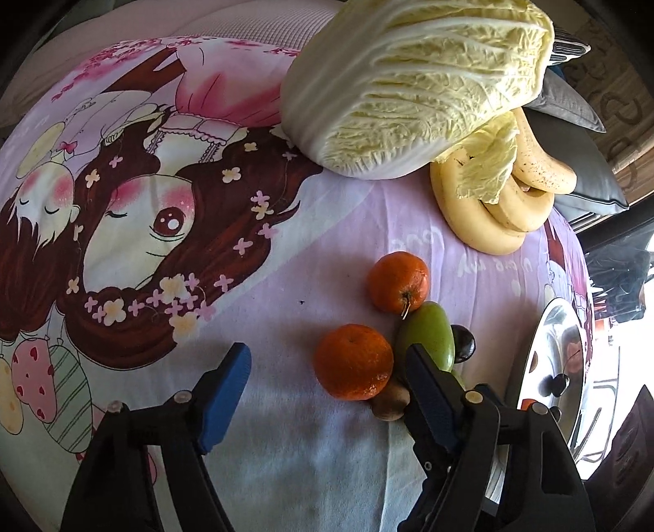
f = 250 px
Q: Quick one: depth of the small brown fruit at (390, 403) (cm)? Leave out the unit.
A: 12.4
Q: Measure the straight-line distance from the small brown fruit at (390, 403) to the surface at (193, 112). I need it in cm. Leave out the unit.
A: 24.9
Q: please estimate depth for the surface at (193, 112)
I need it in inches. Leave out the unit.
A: 5.7
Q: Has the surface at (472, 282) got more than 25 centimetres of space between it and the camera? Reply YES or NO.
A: NO
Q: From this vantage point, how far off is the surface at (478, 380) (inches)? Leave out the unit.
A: 6.5
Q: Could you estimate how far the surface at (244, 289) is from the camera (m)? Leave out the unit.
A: 0.133
